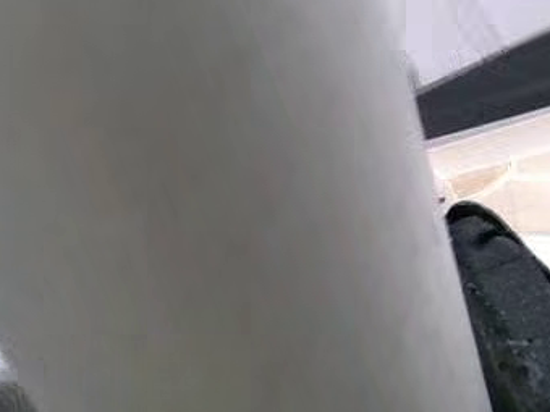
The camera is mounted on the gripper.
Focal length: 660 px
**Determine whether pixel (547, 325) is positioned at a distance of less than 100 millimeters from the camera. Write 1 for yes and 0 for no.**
1

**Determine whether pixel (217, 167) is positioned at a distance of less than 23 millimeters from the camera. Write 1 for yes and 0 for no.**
0

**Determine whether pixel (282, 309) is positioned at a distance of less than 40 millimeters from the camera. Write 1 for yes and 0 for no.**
0

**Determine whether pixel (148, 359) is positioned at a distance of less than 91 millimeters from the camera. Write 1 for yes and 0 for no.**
1

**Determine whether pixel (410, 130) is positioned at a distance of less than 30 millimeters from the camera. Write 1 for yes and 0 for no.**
0

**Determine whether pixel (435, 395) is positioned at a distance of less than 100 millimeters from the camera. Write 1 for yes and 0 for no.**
1

